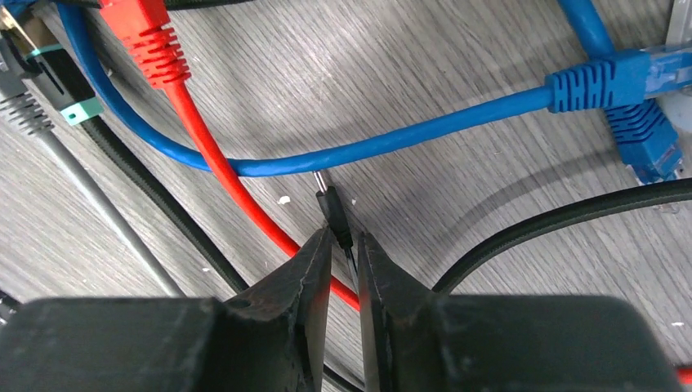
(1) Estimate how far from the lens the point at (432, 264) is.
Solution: 0.152 meters
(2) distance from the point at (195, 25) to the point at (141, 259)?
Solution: 0.105 meters
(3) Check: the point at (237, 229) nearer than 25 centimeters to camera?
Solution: yes
